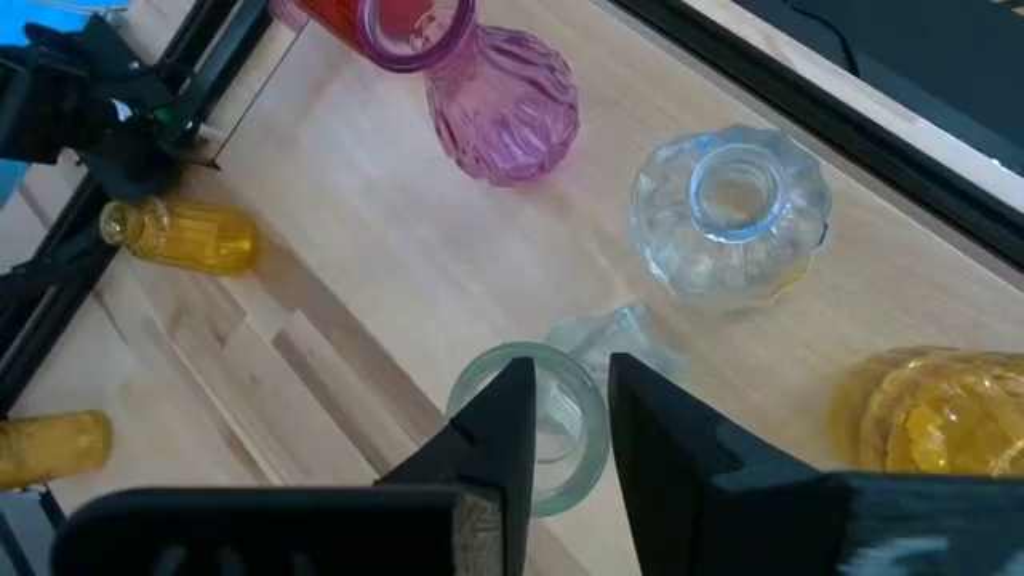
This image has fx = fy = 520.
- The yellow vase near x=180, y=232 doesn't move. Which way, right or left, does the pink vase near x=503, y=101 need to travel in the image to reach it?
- left
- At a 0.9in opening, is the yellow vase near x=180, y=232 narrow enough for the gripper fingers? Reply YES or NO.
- NO
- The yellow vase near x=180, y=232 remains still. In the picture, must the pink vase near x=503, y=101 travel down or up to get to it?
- down
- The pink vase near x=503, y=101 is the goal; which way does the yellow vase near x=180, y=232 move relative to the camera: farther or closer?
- closer
